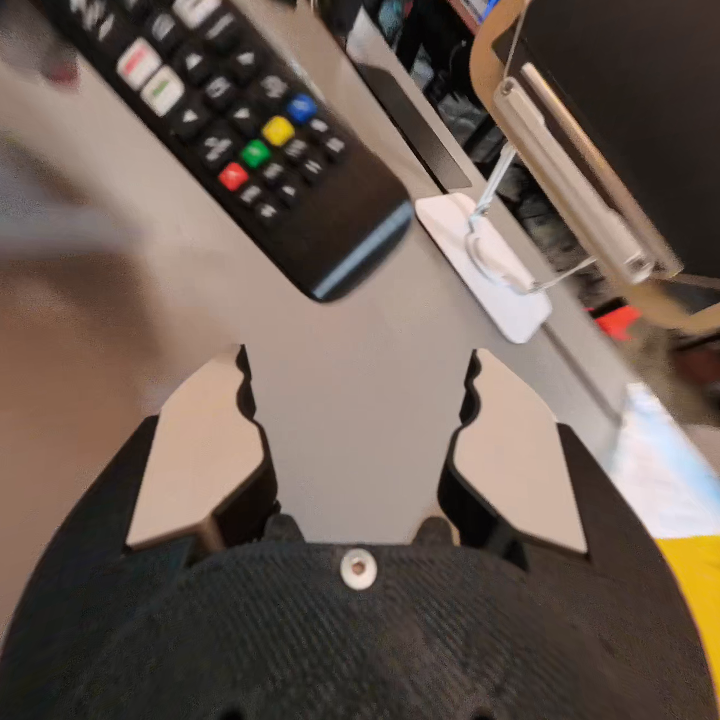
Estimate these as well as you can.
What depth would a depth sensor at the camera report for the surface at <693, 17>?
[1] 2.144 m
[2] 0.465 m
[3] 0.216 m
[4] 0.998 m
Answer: [3] 0.216 m
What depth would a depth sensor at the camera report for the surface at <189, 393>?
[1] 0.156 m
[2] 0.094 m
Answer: [2] 0.094 m
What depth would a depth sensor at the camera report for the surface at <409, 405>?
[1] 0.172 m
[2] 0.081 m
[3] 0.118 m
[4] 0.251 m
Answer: [4] 0.251 m
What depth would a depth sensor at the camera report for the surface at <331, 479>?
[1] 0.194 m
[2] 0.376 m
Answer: [1] 0.194 m
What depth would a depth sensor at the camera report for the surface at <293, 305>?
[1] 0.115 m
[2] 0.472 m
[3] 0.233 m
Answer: [3] 0.233 m
